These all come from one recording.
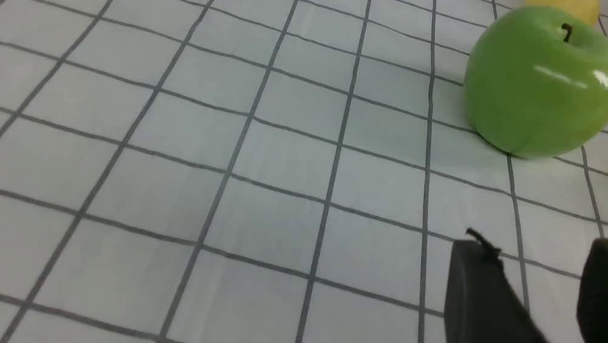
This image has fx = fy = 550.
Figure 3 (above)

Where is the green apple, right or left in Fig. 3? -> right
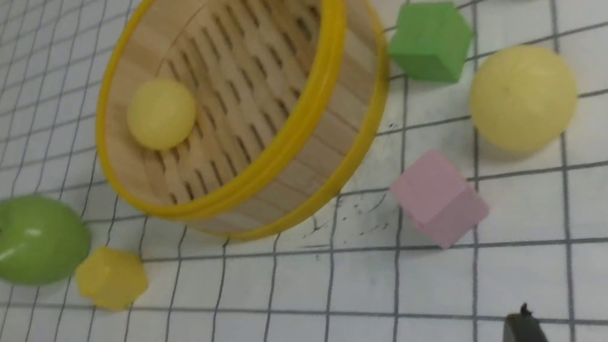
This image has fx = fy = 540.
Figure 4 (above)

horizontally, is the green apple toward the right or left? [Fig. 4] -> left
